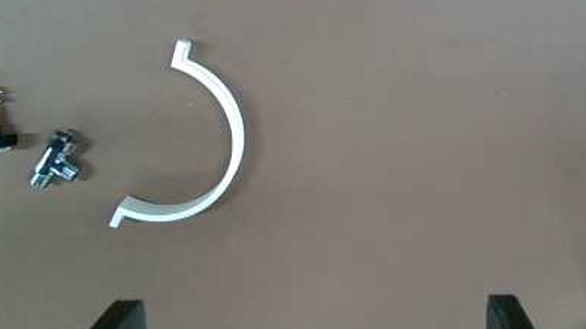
Query: Relative to the gripper, how far over to the left or right is the white curved strip at pixel (133, 208)?
1: right by 21 cm
2: left by 21 cm
Result: 2
Query: What forward advance puts the fingertips level with the white curved strip at pixel (133, 208)?
1: 103 cm
2: 39 cm
3: 63 cm
Result: 2
